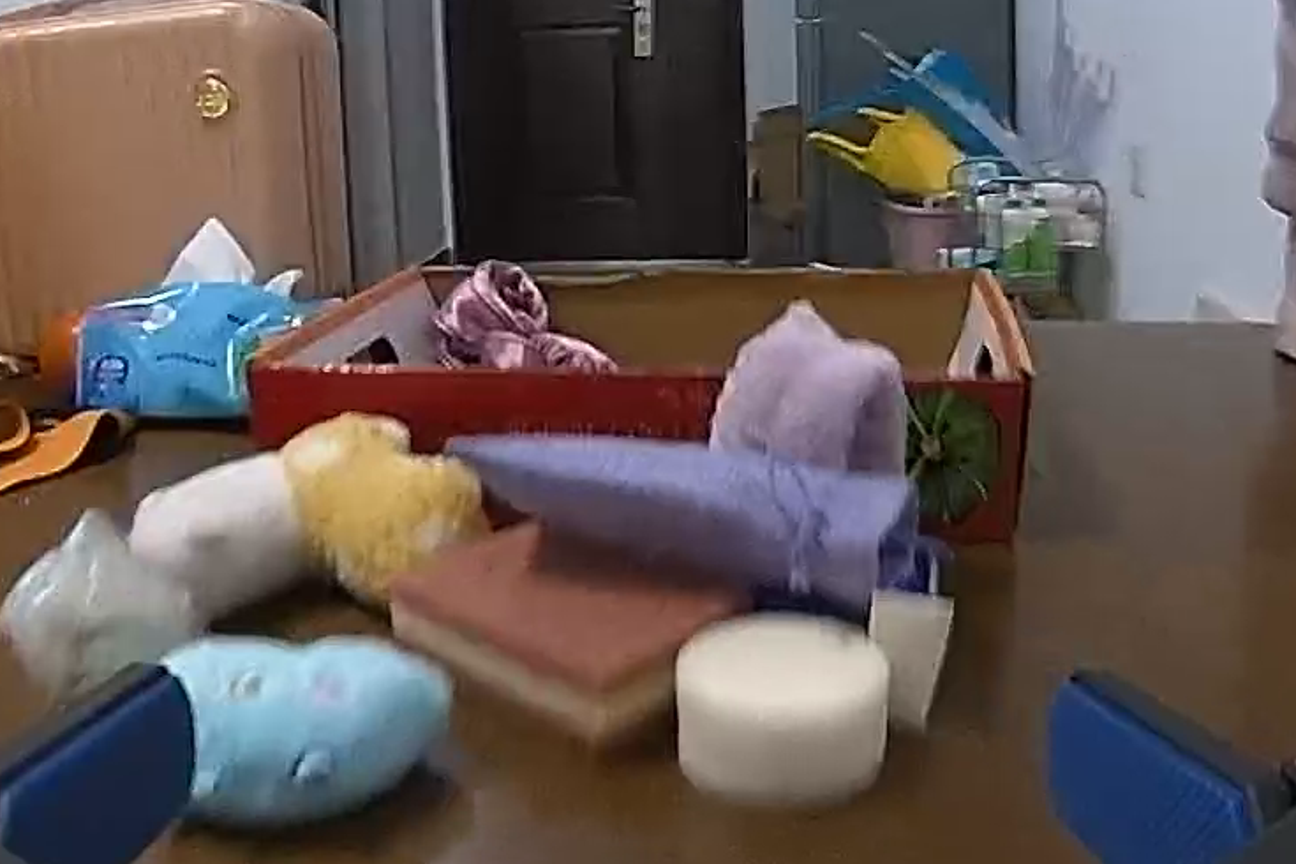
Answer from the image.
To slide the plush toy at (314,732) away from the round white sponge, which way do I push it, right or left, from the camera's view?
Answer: left
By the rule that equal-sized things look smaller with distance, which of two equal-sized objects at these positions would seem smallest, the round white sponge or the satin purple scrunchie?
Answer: the satin purple scrunchie
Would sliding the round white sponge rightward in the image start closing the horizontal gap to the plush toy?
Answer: no
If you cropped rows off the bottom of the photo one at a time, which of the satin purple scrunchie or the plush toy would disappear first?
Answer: the plush toy
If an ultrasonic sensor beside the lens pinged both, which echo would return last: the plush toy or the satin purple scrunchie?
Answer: the satin purple scrunchie
